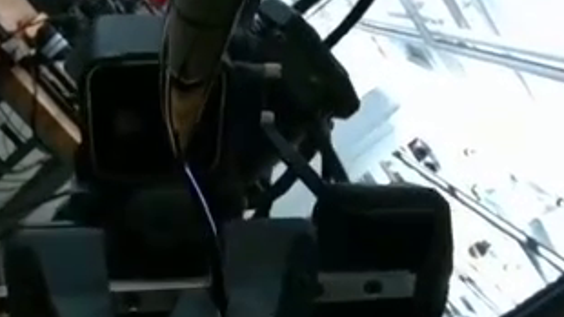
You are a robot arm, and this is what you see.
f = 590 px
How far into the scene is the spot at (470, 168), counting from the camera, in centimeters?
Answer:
499.2 cm, roughly.
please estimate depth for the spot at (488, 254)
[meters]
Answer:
The spot at (488, 254) sits about 4.806 m away.
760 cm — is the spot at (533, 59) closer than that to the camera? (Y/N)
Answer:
Y.
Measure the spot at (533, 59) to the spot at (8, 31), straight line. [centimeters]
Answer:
It's about 351.8 cm.
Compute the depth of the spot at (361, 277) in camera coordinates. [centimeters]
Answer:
The camera is 20.2 cm from the spot at (361, 277).
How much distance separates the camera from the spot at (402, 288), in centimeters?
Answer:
20.6 cm or so.
